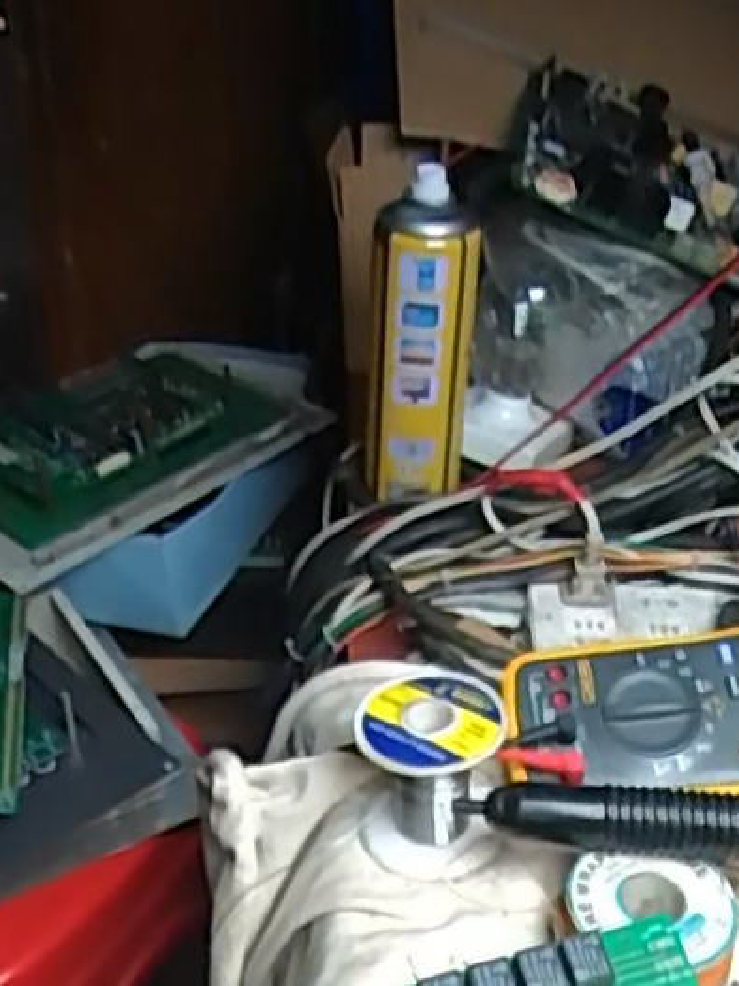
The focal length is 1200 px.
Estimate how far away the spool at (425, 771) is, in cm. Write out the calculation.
Edges: (429, 667), (429, 877)
Actual size ≈ 9.3 cm
Size in pixels = 877 - 667 = 210 px
Depth = focal length * actual size / size in pixels = 1200 * 9.3 / 210 = 53.1 cm
